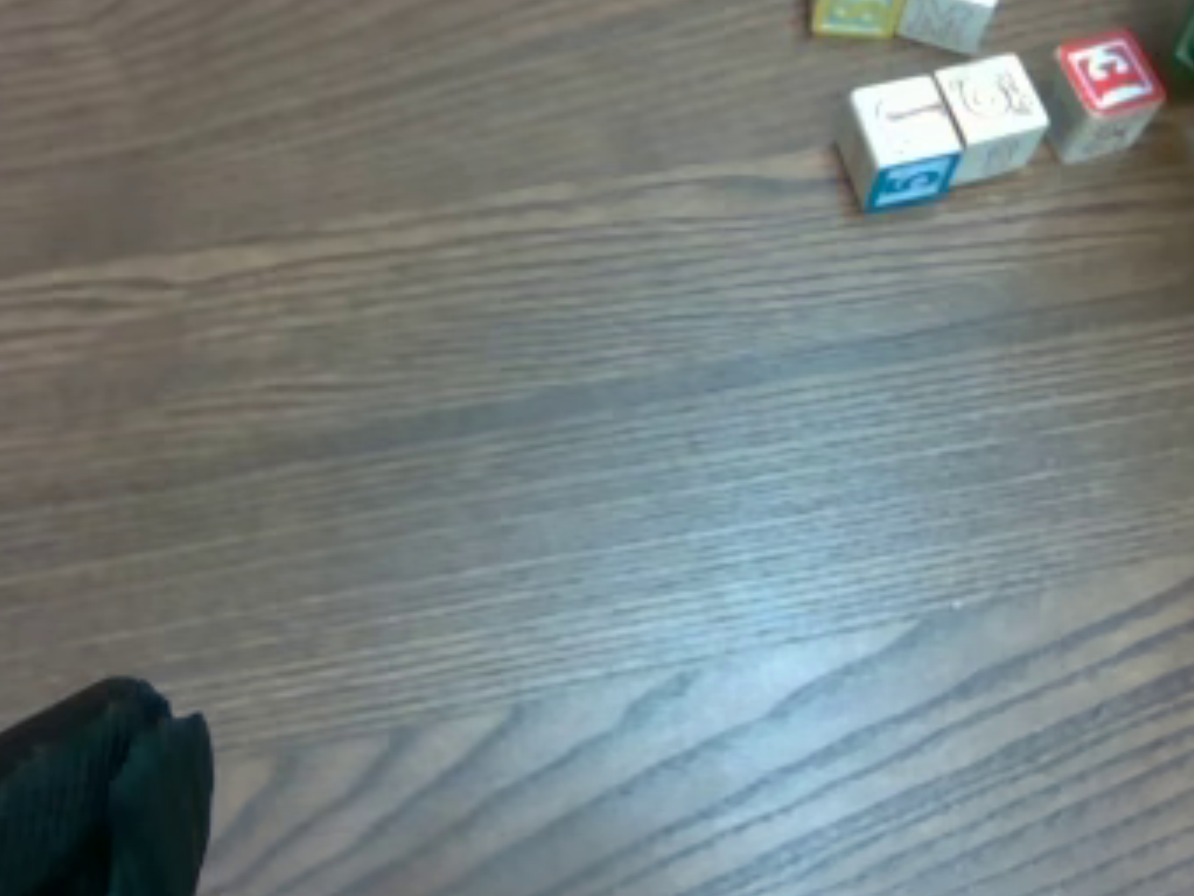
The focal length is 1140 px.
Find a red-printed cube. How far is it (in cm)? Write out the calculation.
Position in the image: (1111, 96)
Endpoints: (1089, 41), (1117, 153)
Size in the image = sqrt((1117 - 1089)**2 + (153 - 41)**2) = 115 px
Actual size ~ 4.1 cm
Depth = focal length * actual size / size in the image = 1140 * 4.1 / 115 = 40.6 cm
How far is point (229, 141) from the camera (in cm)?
37.9
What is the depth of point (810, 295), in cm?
37.5
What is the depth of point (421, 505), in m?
0.337
